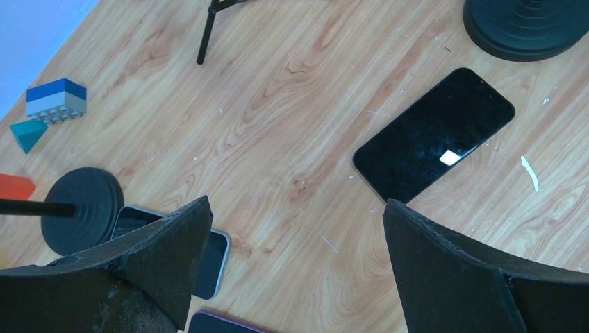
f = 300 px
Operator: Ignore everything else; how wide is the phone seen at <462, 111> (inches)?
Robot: Roughly 2.8 in.
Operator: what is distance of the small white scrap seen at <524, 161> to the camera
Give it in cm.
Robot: Roughly 27.3 cm.
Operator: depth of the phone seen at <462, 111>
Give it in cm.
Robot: Roughly 28.8 cm.
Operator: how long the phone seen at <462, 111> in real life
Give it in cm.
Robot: Roughly 14.8 cm.
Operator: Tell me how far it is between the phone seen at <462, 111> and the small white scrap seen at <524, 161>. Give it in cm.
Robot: Roughly 7.1 cm.
